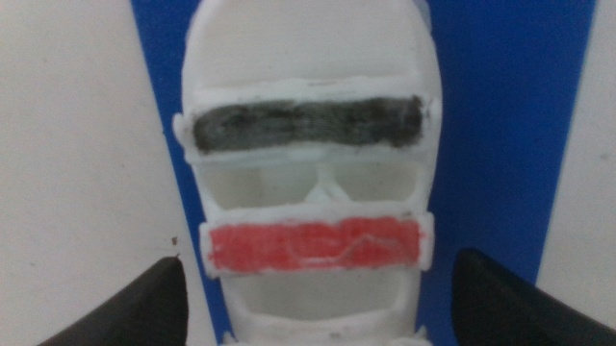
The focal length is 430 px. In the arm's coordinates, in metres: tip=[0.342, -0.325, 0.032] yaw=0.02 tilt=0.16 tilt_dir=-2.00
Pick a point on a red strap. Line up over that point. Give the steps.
Red strap: pixel (318, 259)
Going straight down, the gripper lands at: (327, 232)
Gap right in the image: about -0.001 m
Gap up in the image: about 0.024 m (measured in the arm's xy plane; from this camera angle, the point appears below the landing spot)
Image right, in the arm's axes = (cos(yaw), sin(yaw)) = (cos(0.02), sin(0.02)) = (1.000, 0.020)
Image up, in the arm's axes = (-sin(yaw), cos(yaw)) = (-0.020, 1.000)
Move = gap right * image right + gap up * image up = -0.001 * (1.000, 0.020) + 0.024 * (-0.020, 1.000) = (-0.001, 0.024) m
Target = tip + move = (0.342, -0.325) + (-0.001, 0.024) = (0.341, -0.301) m
Distance to move = sqrt((-0.001)^2 + 0.024^2) = 0.024 m
Lined up before the move (within 0.02 m)? 0.024 >= 0.02, so no
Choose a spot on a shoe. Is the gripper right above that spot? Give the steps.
Shoe: pixel (308, 125)
Going straight down, the gripper lands at: (327, 232)
Gap right in the image: about -0.002 m
Gap up in the image: about 0.050 m
Image right, in the arm's axes = (cos(yaw), sin(yaw)) = (cos(0.02), sin(0.02)) = (1.000, 0.020)
Image up, in the arm's axes = (-sin(yaw), cos(yaw)) = (-0.020, 1.000)
Move = gap right * image right + gap up * image up = -0.002 * (1.000, 0.020) + 0.050 * (-0.020, 1.000) = (-0.003, 0.050) m
Target = tip + move = (0.342, -0.325) + (-0.003, 0.050) = (0.339, -0.275) m
Distance to move = sqrt((-0.003)^2 + 0.050^2) = 0.050 m
Lined up (within 0.02 m)? 0.050 >= 0.02, so no
